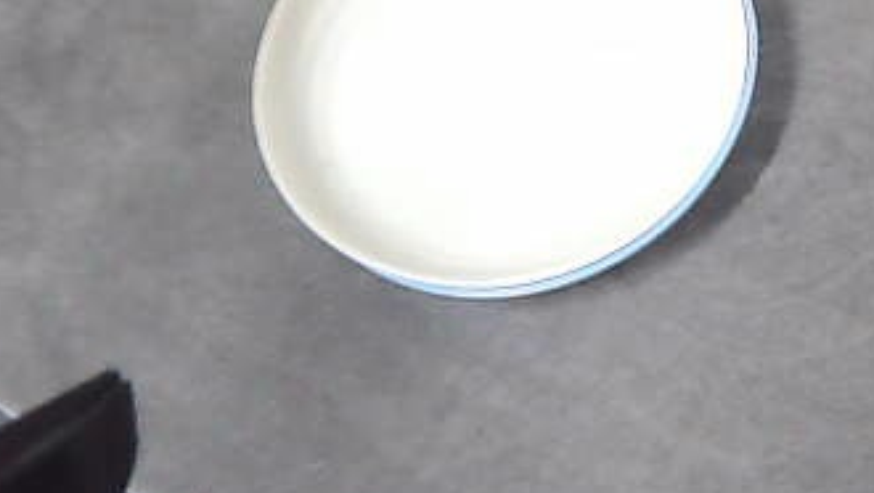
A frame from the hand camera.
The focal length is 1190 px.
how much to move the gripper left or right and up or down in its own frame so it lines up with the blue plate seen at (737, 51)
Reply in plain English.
It's 6.4 cm to the right and 7.1 cm down.
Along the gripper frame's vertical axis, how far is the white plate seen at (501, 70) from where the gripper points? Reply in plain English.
It's 8.9 cm down.
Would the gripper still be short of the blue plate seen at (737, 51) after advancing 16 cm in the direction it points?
Yes
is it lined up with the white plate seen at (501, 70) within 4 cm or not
No
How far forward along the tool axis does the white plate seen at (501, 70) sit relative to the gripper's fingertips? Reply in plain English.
37.0 cm ahead.
